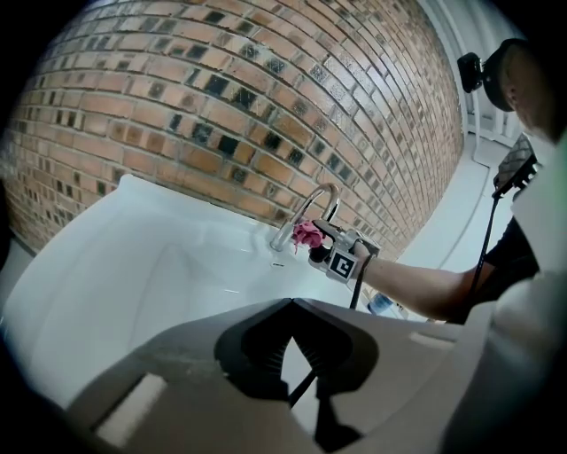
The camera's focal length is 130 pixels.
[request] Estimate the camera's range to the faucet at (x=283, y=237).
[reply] 41.5 centimeters
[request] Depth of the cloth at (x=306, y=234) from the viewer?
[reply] 35.0 centimeters
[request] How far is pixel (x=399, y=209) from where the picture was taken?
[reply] 66.4 centimeters
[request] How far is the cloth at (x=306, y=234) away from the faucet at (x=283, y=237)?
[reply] 9.2 centimeters
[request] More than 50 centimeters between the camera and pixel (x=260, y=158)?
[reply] no
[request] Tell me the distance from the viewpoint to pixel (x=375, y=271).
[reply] 22.8 centimeters
